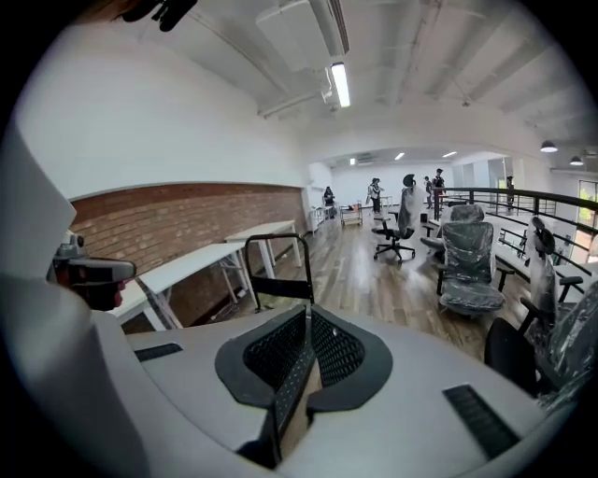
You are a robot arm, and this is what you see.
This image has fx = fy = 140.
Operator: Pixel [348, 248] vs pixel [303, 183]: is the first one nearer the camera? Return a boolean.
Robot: true
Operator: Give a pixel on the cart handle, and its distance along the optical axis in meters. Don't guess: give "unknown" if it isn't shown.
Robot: [280, 267], 2.34 metres
